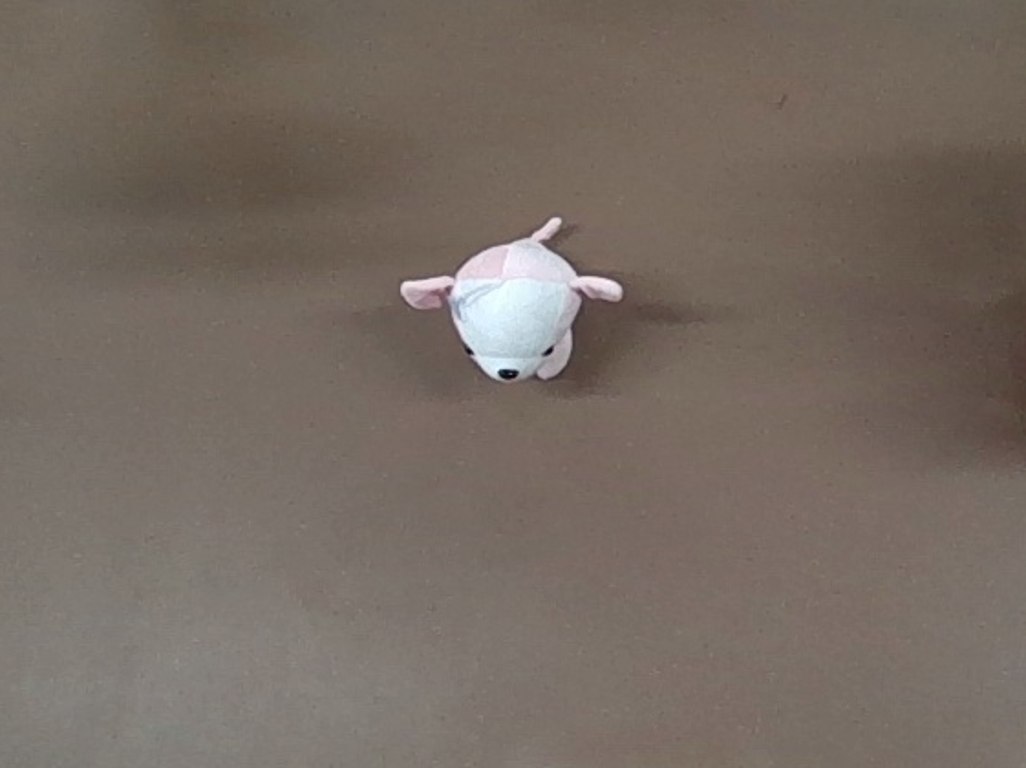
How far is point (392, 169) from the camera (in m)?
1.176
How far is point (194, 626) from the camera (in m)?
1.028
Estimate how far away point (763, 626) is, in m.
1.020
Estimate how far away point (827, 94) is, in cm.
119.6
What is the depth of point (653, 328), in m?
1.114
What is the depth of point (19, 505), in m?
1.070
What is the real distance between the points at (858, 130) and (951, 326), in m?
0.215
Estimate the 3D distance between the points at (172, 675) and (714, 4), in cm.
80.2
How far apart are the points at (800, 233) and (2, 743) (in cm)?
81.6
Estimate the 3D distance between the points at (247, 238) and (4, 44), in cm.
34.8
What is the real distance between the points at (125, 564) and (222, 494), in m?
0.098
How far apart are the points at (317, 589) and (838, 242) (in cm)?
56.4
